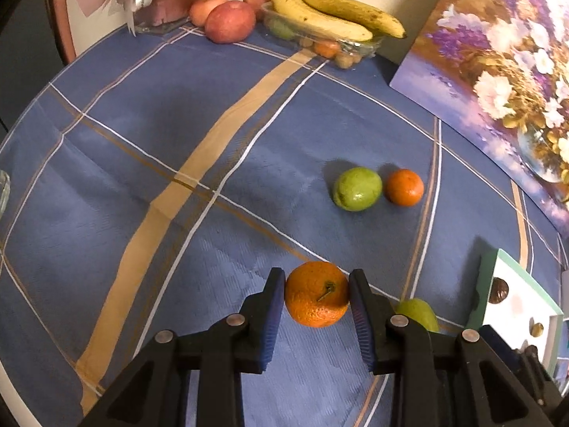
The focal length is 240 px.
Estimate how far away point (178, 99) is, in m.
0.220
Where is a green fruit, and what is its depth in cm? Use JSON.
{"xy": [359, 186], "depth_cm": 20.1}
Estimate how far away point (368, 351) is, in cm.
7.0
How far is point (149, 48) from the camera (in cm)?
24.6
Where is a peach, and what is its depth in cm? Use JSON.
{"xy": [230, 23], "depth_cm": 24.9}
